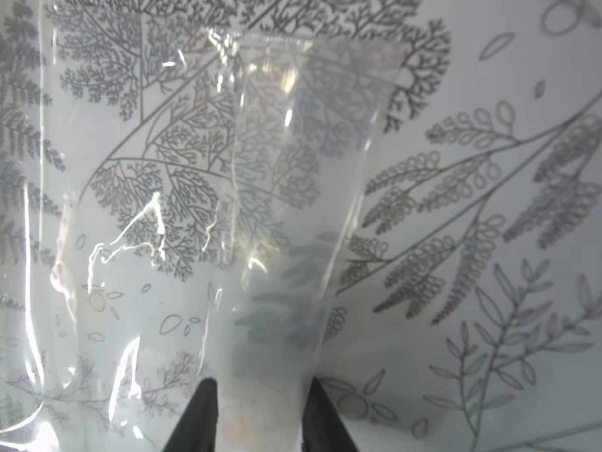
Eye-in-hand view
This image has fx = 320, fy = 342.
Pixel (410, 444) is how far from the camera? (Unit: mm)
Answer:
94 millimetres.
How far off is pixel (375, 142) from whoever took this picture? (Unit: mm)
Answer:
77 millimetres.
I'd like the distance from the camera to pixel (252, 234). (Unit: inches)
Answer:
3.5 inches.
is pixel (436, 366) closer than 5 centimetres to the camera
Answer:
Nope.
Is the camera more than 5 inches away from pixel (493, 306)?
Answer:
Nope.
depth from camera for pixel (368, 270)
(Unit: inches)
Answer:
3.4 inches.
